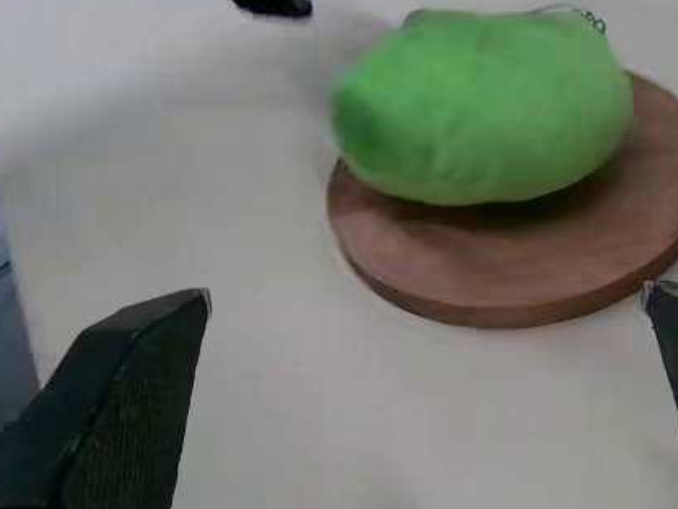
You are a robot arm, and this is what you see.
For this photo, is point <148, 348> or point <588, 276> closer to the camera?
A) point <588, 276> B) point <148, 348>
=> B) point <148, 348>
For this photo, is point <125, 408> or point <483, 347> closer to the camera?
A) point <125, 408> B) point <483, 347>
=> A) point <125, 408>
Depth of point <609, 316> from the viewer?
A) 20.1 centimeters B) 43.8 centimeters C) 9.2 centimeters
=> A) 20.1 centimeters
If I'm looking through this camera, how far away is point <406, 478>?
A) 11.0 centimeters B) 18.1 centimeters
=> B) 18.1 centimeters
What's the distance from my viewpoint to point <527, 388>?
A) 37.6 centimeters B) 52.6 centimeters C) 26.8 centimeters D) 19.2 centimeters
=> D) 19.2 centimeters
Next, the distance between point <609, 316> and point <125, 408>.
A) 17.0 centimeters B) 4.1 centimeters C) 8.3 centimeters D) 2.0 centimeters
=> A) 17.0 centimeters
